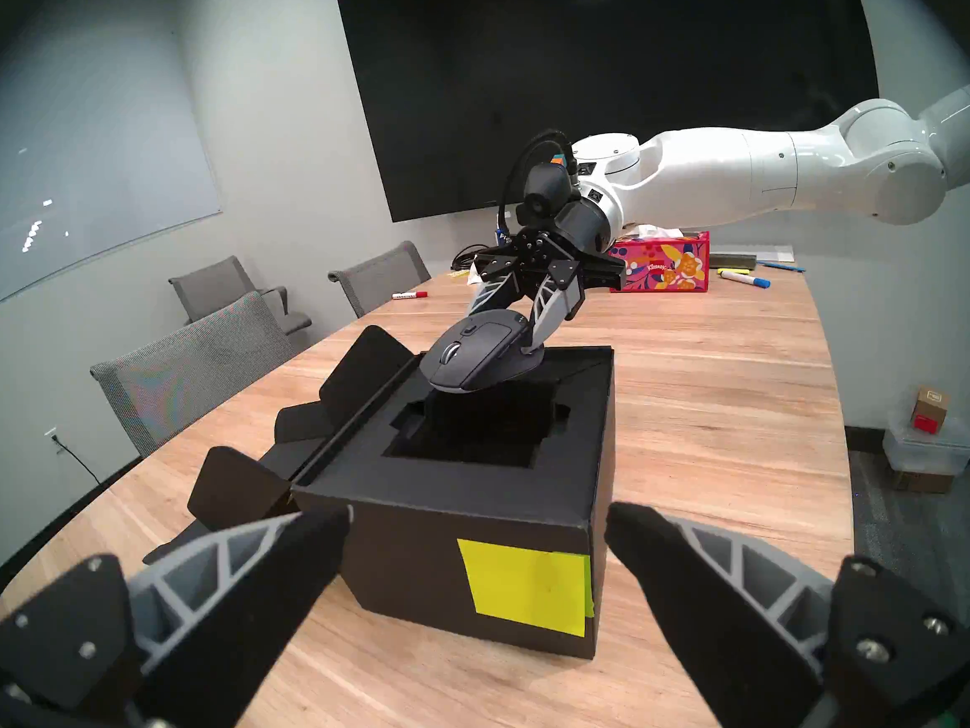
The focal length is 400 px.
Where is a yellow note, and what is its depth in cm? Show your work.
Pixel: (528, 585)
Opposite edges: (468, 581), (590, 597)
Size in the image = √((590 - 468)² + (597 - 581)²) = 123 px
Real size ≈ 8.0 cm
Distance = focal length · real size / size in the image = 400 · 8.0 / 123 = 26.0 cm
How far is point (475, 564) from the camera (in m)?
0.253
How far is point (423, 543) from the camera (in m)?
0.261
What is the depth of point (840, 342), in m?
1.171
